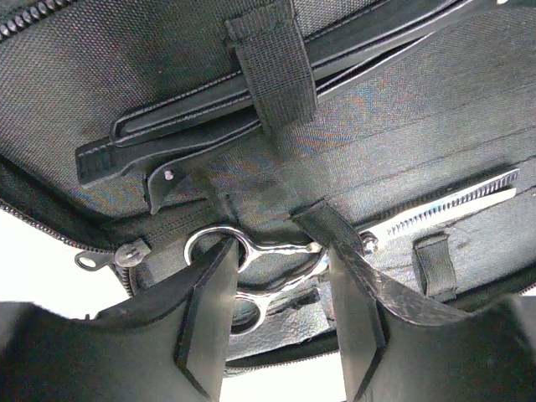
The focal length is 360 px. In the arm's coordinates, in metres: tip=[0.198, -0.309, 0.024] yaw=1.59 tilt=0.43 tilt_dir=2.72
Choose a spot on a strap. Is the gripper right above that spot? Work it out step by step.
Strap: at (264, 31)
Spot straight below the gripper: (281, 243)
Gap right in the image ≈ -0.006 m
Gap up in the image ≈ 0.080 m
Image right, in the arm's axes = (cos(yaw), sin(yaw)) = (cos(1.59), sin(1.59)) = (-0.019, 1.000)
Image up, in the arm's axes = (-sin(yaw), cos(yaw)) = (-1.000, -0.019)
Move = gap right · image right + gap up · image up = -0.006 · (-0.019, 1.000) + 0.080 · (-1.000, -0.019) = (-0.080, -0.008) m
Goal = tip + move = (0.198, -0.309) + (-0.080, -0.008) = (0.118, -0.317) m
Length of the move = √((-0.080)² + (-0.008)²) = 0.080 m
Lined up (within 0.02 m)? 0.080 ≥ 0.02, so no
